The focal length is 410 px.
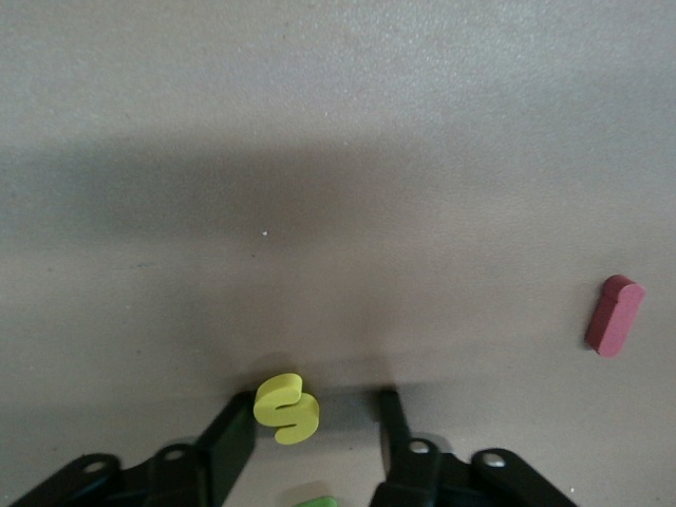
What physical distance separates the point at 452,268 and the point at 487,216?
0.81 inches

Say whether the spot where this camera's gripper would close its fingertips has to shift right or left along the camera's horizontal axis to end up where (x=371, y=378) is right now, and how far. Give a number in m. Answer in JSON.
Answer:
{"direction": "right", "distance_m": 0.021}

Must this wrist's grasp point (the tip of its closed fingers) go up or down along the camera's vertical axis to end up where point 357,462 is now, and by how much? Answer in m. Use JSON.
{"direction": "down", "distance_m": 0.020}

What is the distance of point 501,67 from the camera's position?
0.385ft

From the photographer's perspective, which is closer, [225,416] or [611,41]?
[611,41]

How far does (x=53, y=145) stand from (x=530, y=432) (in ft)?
0.642

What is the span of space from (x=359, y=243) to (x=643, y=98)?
0.096 m

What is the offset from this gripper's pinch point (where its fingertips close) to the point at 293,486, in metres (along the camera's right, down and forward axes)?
(-0.009, 0.032, 0.003)

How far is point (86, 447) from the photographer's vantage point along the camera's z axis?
157 millimetres

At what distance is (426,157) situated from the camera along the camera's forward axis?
0.125 m

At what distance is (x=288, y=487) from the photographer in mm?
167

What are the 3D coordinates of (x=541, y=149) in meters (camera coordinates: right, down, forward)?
(0.062, -0.033, 0.125)

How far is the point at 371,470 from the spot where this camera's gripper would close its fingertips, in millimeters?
33

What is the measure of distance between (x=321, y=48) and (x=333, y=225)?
0.169ft

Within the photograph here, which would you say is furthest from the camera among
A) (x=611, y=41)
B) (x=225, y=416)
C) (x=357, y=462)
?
(x=357, y=462)

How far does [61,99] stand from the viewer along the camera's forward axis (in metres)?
0.116

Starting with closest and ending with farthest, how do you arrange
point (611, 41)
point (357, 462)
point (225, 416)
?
1. point (611, 41)
2. point (225, 416)
3. point (357, 462)

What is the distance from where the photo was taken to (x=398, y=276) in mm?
138

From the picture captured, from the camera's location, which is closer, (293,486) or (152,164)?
(152,164)

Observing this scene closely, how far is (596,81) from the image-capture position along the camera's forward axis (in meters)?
0.120

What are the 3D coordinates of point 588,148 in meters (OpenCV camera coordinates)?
(0.077, -0.034, 0.126)

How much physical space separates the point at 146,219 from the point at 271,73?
0.194ft

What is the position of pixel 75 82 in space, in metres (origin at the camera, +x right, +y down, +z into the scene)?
(-0.075, -0.049, 0.115)

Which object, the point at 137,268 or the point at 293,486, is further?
the point at 293,486

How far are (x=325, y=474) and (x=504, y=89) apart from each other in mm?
155

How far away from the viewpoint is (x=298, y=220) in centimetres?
13.0

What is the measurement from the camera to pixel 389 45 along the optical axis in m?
0.114
